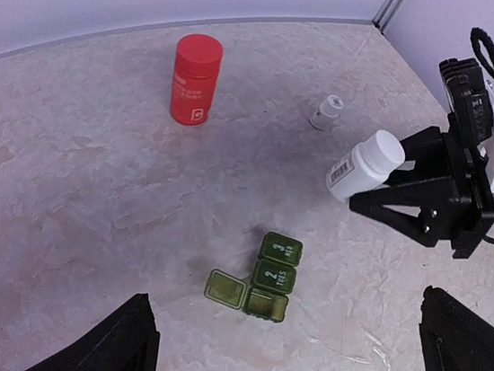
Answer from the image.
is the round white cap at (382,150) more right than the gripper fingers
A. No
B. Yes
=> B
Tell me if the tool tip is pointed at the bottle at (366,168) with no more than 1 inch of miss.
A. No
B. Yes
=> A
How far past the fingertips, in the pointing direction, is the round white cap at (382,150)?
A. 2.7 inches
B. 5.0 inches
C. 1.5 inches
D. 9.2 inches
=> B
